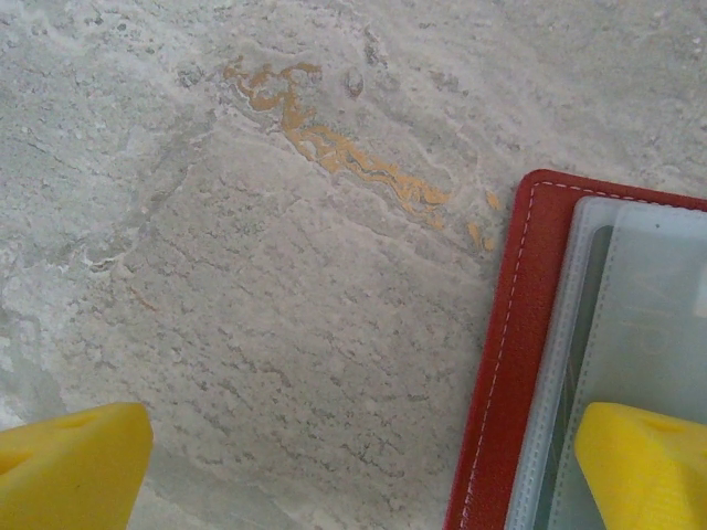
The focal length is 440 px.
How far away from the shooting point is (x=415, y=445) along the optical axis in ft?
0.356

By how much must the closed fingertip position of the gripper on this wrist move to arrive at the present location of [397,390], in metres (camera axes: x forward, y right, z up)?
(0.017, 0.008, 0.003)

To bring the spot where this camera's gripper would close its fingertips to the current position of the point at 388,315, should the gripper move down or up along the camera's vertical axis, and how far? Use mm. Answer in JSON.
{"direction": "up", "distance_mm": 22}

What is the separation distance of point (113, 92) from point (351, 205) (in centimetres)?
8.0

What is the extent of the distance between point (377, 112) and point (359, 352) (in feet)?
0.206

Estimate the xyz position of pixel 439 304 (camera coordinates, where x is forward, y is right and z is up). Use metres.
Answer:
(0.109, 0.020, -0.010)

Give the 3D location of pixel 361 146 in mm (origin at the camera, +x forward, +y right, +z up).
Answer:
(114, 1, 31)

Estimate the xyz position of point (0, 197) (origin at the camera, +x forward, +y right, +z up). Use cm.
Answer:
(13.2, -11.0, 2.1)

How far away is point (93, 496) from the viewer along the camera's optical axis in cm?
7.6

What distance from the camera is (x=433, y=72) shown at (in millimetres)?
111

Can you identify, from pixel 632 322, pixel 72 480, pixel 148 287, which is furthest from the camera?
pixel 148 287

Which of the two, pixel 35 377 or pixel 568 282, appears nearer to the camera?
pixel 568 282

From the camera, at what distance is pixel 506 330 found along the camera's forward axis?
0.345 ft

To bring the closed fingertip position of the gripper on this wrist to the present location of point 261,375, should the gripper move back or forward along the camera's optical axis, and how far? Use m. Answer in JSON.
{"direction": "forward", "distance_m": 0.023}

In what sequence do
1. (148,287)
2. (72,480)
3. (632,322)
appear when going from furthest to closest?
(148,287) > (632,322) > (72,480)

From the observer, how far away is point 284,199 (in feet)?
0.383

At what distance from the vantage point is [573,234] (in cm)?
10.2

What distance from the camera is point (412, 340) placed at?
11.0 centimetres

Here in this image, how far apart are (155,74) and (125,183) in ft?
0.108

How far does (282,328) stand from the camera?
0.115 meters

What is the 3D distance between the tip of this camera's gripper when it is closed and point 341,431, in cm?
2.1

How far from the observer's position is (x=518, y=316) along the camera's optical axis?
0.105 metres

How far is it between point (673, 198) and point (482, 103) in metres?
0.050

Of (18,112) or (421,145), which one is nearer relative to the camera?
(421,145)

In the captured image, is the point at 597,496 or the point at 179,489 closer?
the point at 597,496

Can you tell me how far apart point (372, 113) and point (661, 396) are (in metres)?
0.097
